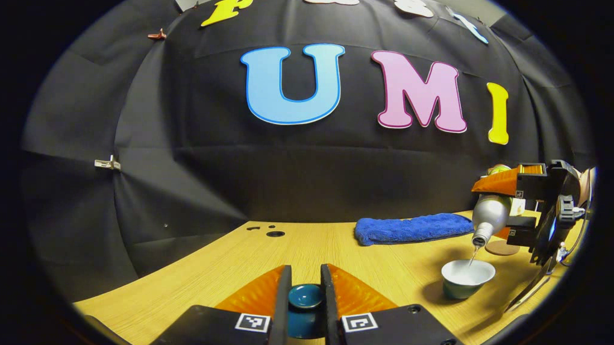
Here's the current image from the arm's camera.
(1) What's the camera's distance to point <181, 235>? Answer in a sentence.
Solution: Point <181, 235> sits 0.562 m from the camera.
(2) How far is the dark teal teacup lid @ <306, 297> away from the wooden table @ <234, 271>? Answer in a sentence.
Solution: From the dark teal teacup lid @ <306, 297> to the wooden table @ <234, 271> it is 0.253 m.
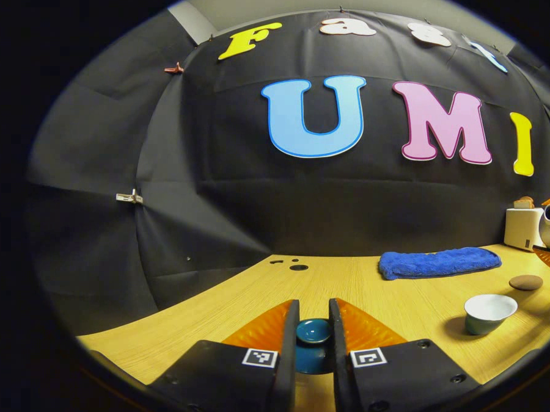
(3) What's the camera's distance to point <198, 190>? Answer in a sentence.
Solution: Point <198, 190> sits 0.689 m from the camera.
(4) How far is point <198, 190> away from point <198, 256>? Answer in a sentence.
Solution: From point <198, 190> to point <198, 256> it is 0.271 m.
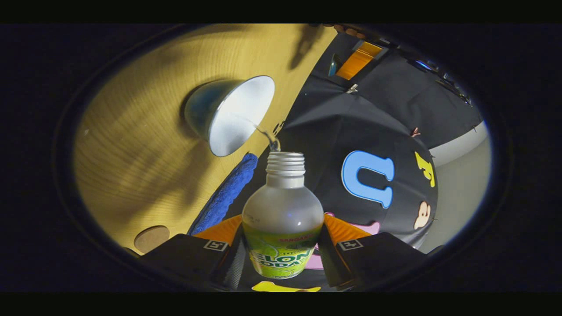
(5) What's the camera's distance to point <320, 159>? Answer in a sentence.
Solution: Point <320, 159> sits 0.613 m from the camera.
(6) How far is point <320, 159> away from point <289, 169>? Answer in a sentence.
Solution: From point <320, 159> to point <289, 169> it is 0.544 m.
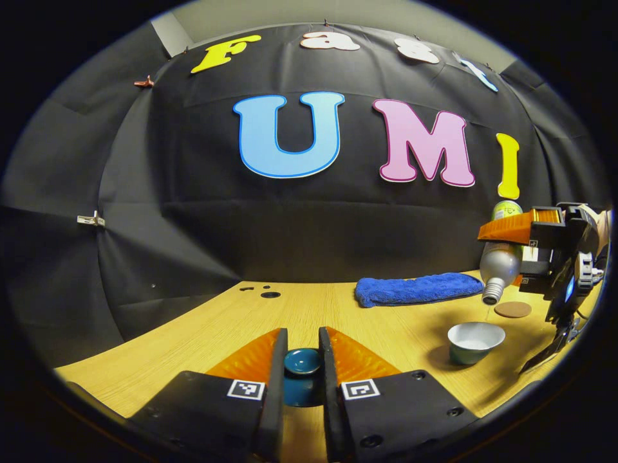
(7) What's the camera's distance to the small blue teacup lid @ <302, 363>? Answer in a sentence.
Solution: The small blue teacup lid @ <302, 363> sits 0.093 m from the camera.
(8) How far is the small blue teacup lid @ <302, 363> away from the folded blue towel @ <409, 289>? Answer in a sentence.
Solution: From the small blue teacup lid @ <302, 363> to the folded blue towel @ <409, 289> it is 0.455 m.
